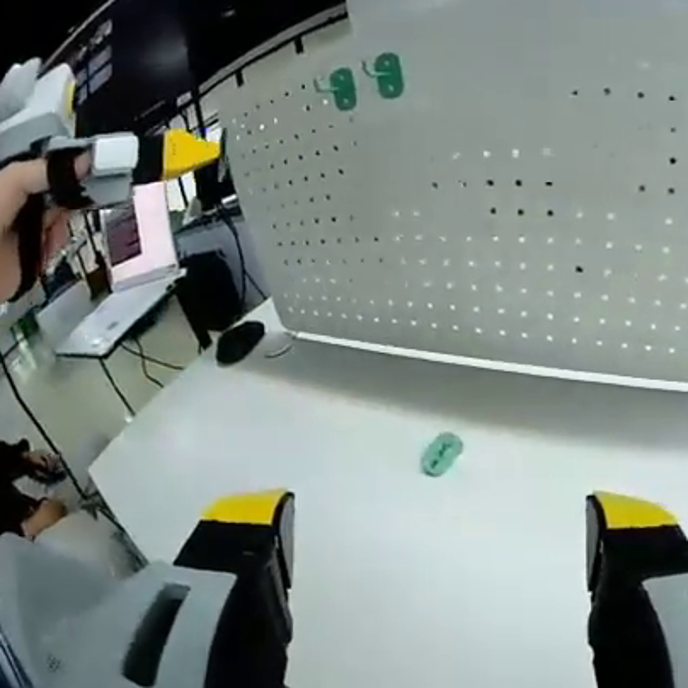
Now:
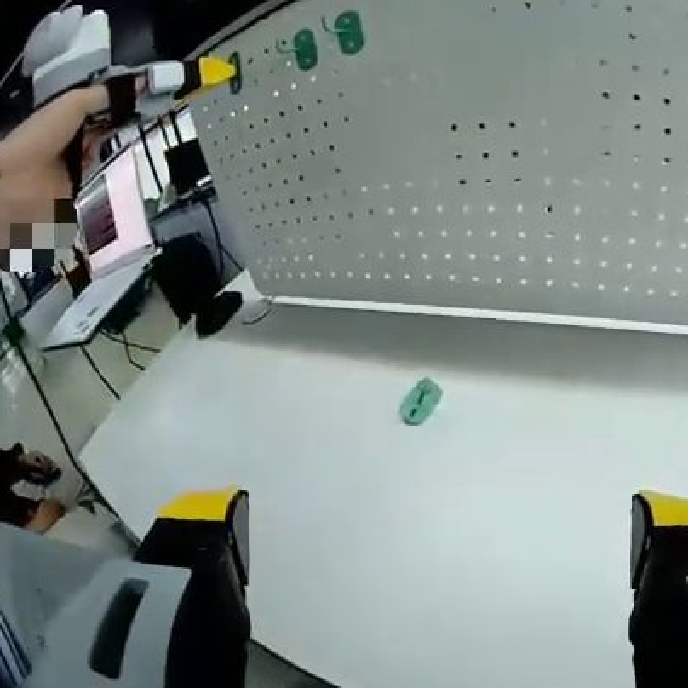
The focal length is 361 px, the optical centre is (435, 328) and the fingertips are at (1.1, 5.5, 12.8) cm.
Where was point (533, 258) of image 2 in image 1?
[560, 315]
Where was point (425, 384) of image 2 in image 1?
[447, 438]
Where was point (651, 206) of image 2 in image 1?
[675, 268]
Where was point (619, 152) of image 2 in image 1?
[646, 214]
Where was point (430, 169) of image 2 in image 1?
[460, 222]
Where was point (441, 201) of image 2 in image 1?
[473, 256]
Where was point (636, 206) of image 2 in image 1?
[660, 268]
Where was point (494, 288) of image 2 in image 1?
[519, 342]
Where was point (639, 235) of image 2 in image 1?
[664, 297]
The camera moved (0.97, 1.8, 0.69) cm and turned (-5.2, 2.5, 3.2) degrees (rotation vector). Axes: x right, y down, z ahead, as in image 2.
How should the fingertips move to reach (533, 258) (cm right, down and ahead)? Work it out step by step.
Same point in image 1: (560, 315)
Lens distortion: too large to triangulate
Depth ~ 33.1 cm
Right of the camera ~ 9.4 cm
Down from the camera ~ -6.8 cm
From the fingertips = (right, down, depth) - fingertips = (9.4, -6.8, 33.1) - (1.1, 5.5, 12.8) = (8.3, -12.3, 20.3) cm
Between the fingers? no
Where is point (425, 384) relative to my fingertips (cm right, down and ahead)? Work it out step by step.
Same point in image 1: (447, 438)
Lens distortion: too large to triangulate
Depth ~ 31.8 cm
Right of the camera = (x - centre x) * depth / focal length = (425 - 435) * 31.8 / 361 = -0.9 cm
Down from the camera = (y - centre y) * depth / focal length = (384 - 328) * 31.8 / 361 = 4.9 cm
From the fingertips = (right, down, depth) - fingertips = (-0.9, 4.9, 31.8) - (1.1, 5.5, 12.8) = (-2.0, -0.6, 19.0) cm
Between the fingers? no
